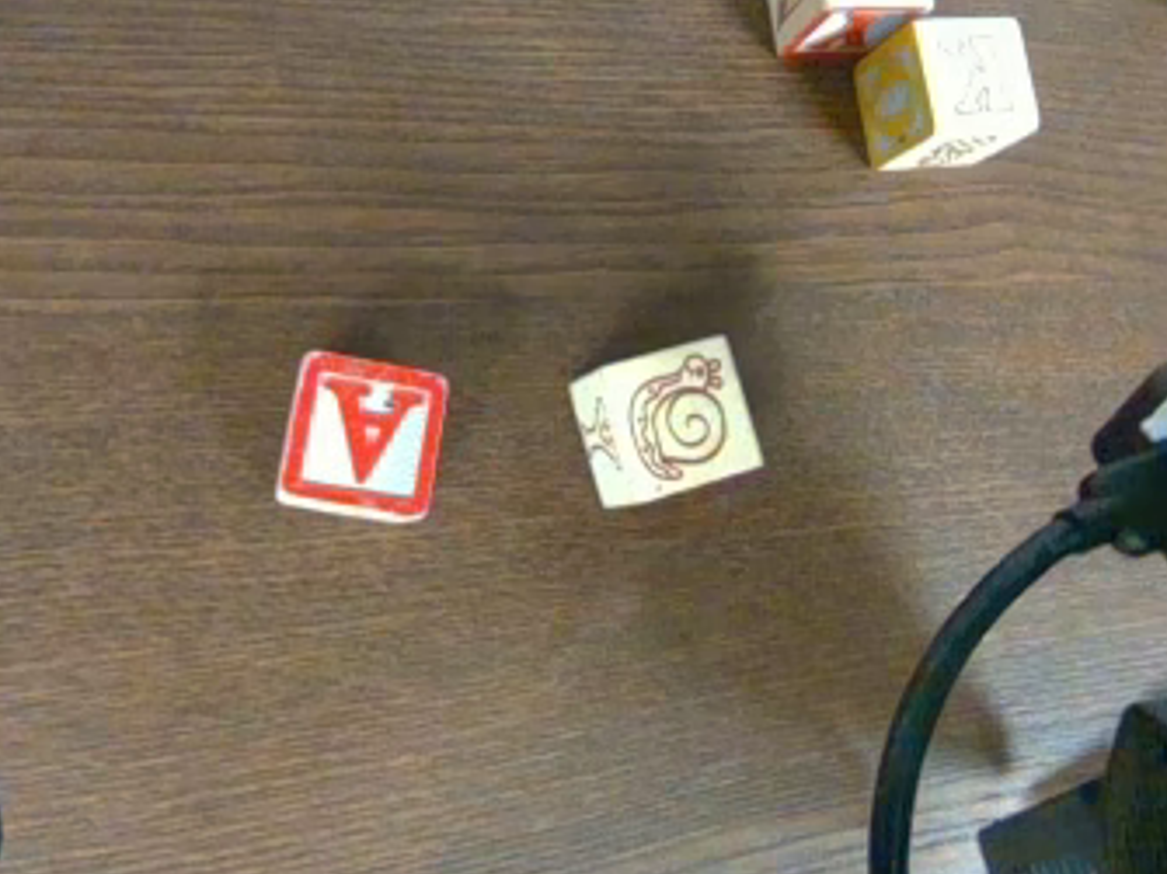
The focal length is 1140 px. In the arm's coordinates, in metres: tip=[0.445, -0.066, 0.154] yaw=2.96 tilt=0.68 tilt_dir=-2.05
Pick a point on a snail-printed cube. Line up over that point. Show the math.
Snail-printed cube: pixel (660, 405)
Going straight down, the gripper lands at: (376, 660)
Gap right in the image ~ 0.055 m
Gap up in the image ~ 0.055 m
Image right, in the arm's axes = (cos(yaw), sin(yaw)) = (cos(2.96), sin(2.96)) = (-0.984, 0.181)
Image up, in the arm's axes = (-sin(yaw), cos(yaw)) = (-0.181, -0.984)
Move = gap right * image right + gap up * image up = 0.055 * (-0.984, 0.181) + 0.055 * (-0.181, -0.984) = (-0.064, -0.044) m
Goal = tip + move = (0.445, -0.066) + (-0.064, -0.044) = (0.381, -0.110) m
Length of the move = sqrt((-0.064)**2 + (-0.044)**2) = 0.078 m
Lined up before the move (within 0.02 m)? 0.078 >= 0.02, so no
